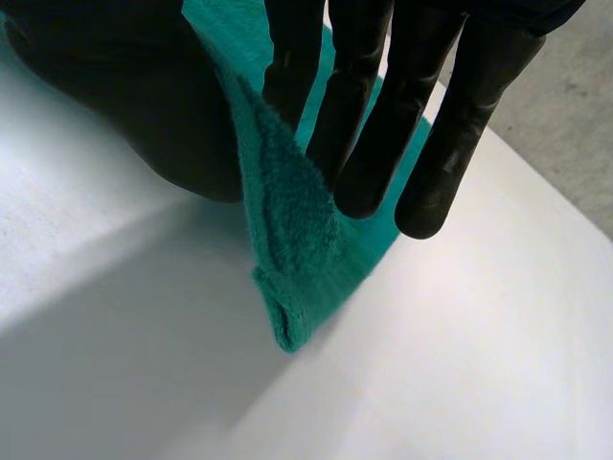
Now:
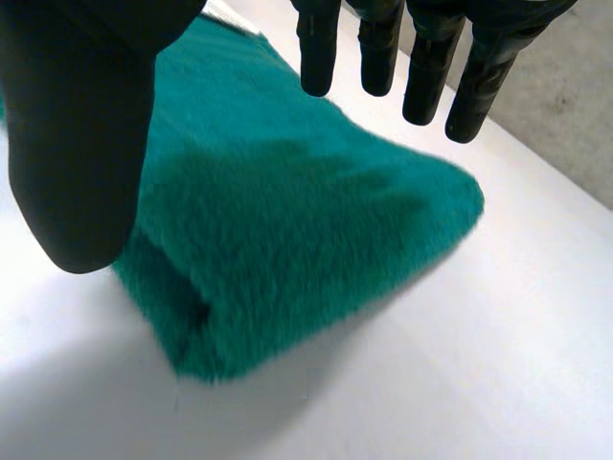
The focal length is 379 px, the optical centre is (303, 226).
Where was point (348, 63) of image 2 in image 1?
out of view
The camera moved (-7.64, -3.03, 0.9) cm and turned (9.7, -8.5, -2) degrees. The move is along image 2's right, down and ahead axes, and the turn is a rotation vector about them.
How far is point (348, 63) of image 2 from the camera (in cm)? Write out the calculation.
Same point in image 1: out of view, so can't triangulate
Estimated depth ≈ 46.1 cm
